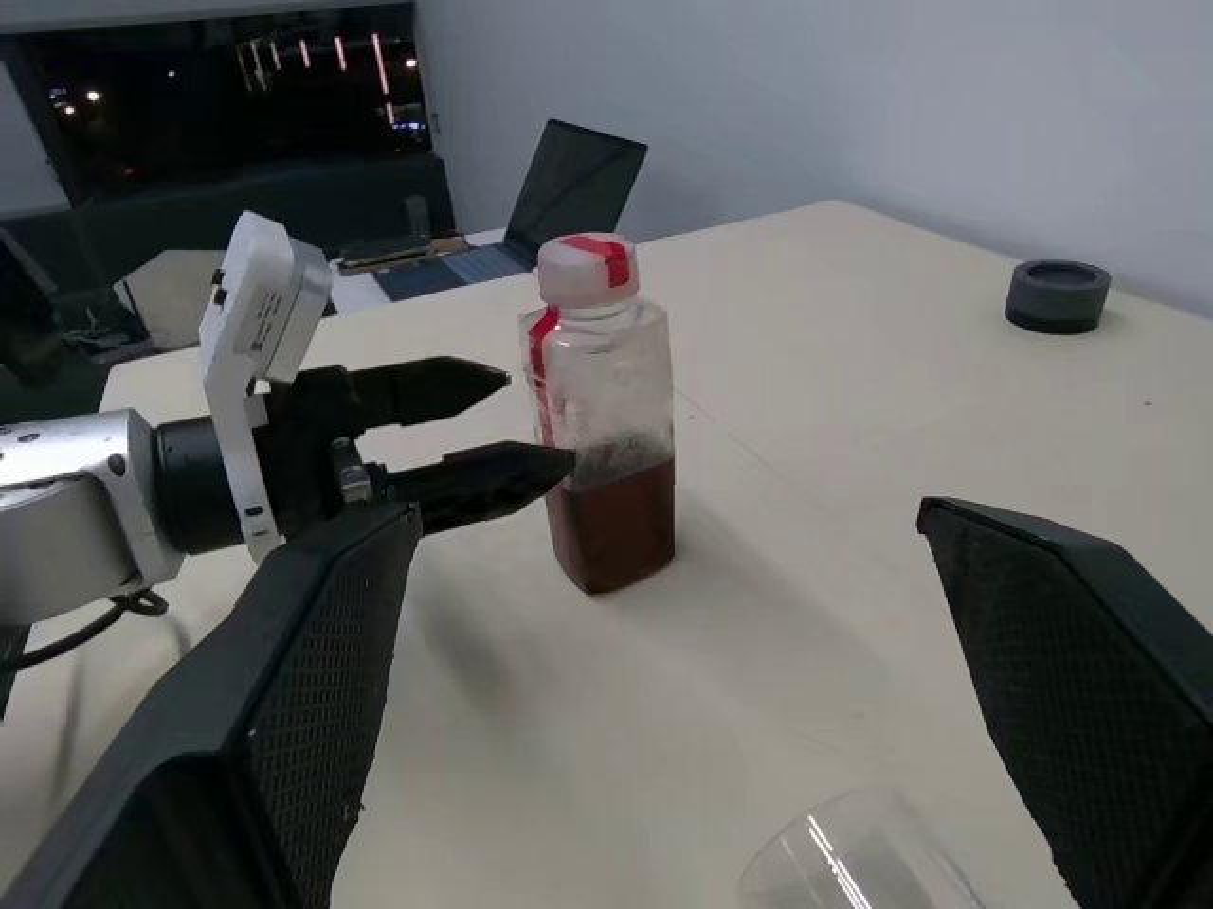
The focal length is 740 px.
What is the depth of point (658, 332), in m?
0.29
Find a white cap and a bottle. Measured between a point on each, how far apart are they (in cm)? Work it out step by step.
White cap: at (588, 269), depth ≈ 26.0 cm
Bottle: at (599, 374), depth ≈ 27.9 cm
Gap in the image plane ≈ 3.5 cm
Depth gap = 27.9 - 26.0 = 1.9 cm
Straight-line distance = sqrt(gap in the image plane^2 + depth gap^2) = sqrt(3.5^2 + 1.9^2) = 4.0 cm
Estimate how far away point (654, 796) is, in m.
0.26
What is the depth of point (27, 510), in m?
0.21
